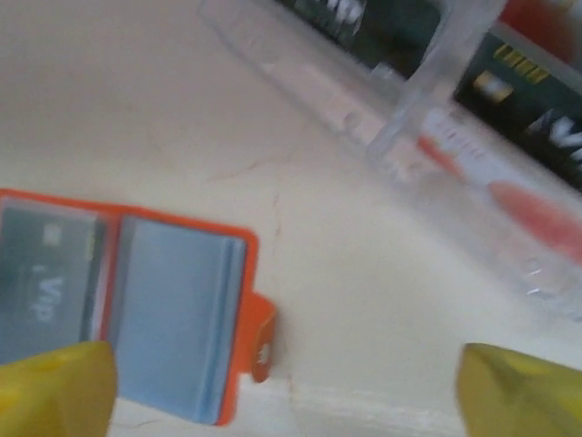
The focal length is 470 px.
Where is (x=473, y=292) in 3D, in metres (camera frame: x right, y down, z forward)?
(0.079, 0.032, 0.205)

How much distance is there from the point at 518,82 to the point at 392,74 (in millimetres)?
46

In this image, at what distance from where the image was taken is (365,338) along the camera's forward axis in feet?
0.72

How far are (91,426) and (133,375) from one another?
174 millimetres

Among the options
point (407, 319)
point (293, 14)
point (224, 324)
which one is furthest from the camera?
point (224, 324)

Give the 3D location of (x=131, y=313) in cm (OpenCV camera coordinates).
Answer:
(-8.3, 4.9, 24.4)

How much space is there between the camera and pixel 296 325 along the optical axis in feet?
0.75

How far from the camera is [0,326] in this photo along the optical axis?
0.819ft

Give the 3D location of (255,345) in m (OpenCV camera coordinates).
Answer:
(-0.016, 0.057, 0.212)

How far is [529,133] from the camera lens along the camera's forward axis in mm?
159

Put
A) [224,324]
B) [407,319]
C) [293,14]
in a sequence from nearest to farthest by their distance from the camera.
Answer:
[293,14]
[407,319]
[224,324]

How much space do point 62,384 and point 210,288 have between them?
0.524ft

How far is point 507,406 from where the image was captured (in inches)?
3.06

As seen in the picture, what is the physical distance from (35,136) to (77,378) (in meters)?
0.23

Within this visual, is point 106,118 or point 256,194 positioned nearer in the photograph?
point 256,194

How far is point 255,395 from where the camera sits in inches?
9.30

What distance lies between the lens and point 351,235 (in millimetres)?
218

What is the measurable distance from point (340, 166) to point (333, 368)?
0.313 feet

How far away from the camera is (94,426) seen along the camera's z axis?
0.284ft

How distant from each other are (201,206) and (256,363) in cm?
8.2

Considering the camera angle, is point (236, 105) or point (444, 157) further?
point (236, 105)

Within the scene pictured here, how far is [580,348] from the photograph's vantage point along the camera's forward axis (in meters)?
0.19
